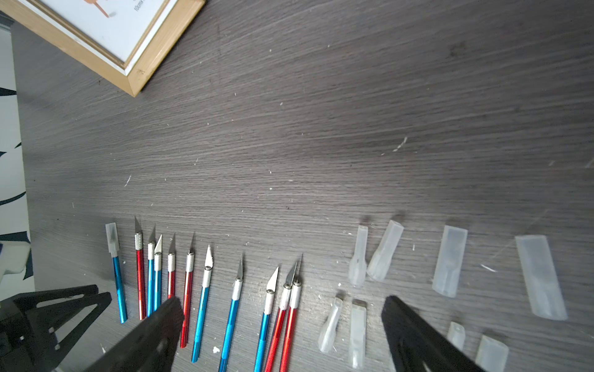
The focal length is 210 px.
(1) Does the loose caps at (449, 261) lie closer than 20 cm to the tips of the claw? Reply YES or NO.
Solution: YES
